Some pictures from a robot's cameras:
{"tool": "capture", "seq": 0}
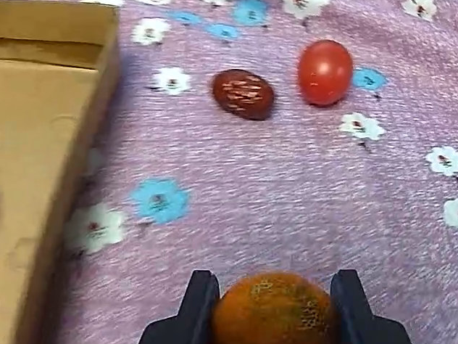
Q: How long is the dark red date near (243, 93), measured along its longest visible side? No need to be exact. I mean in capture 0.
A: 3 cm
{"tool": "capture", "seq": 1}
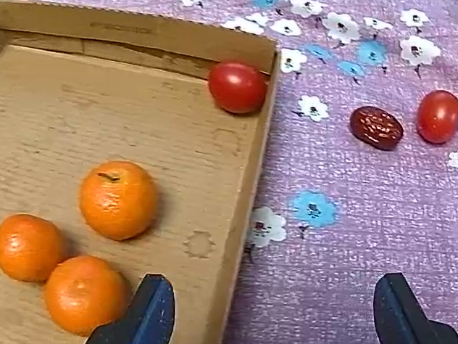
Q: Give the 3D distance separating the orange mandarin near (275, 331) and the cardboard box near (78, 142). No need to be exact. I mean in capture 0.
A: 11 cm
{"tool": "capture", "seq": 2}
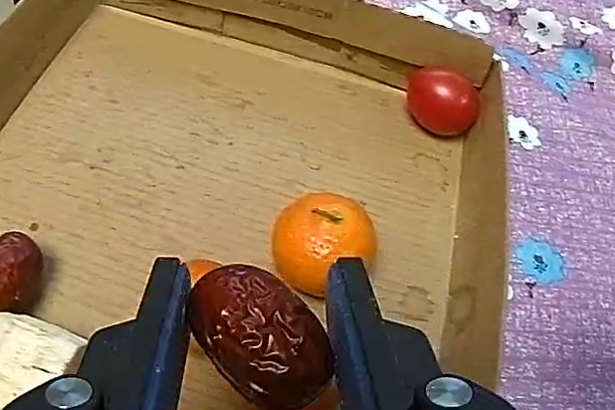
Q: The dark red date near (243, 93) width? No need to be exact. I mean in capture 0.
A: 2 cm
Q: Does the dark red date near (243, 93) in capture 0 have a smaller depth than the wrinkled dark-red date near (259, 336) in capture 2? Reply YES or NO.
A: NO
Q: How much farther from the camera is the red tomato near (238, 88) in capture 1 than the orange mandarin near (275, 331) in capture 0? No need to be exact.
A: 15 cm
